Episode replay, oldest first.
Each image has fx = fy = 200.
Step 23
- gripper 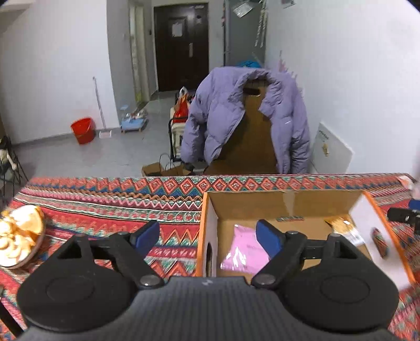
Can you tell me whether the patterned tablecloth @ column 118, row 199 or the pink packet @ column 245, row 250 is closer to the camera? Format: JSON {"value": "pink packet"}
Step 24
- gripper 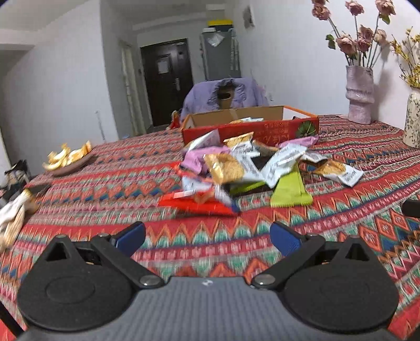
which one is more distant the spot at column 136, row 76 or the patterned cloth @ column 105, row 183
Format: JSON {"value": "spot at column 136, row 76"}
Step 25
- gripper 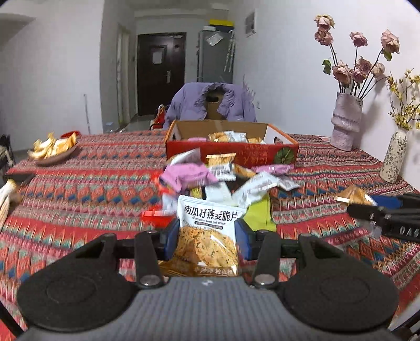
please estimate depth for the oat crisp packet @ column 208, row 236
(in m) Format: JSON {"value_m": 0.142}
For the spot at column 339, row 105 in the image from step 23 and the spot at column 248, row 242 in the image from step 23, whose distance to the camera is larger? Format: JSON {"value": "spot at column 339, row 105 in the image from step 23"}
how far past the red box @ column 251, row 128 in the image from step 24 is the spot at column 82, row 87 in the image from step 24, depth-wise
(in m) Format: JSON {"value_m": 1.834}
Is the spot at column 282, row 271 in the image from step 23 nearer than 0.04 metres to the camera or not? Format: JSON {"value": false}
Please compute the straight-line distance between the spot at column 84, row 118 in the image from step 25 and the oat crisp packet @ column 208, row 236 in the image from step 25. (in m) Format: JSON {"value_m": 3.051}
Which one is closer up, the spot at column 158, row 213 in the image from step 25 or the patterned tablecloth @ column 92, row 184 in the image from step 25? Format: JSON {"value": "spot at column 158, row 213 in the image from step 25"}
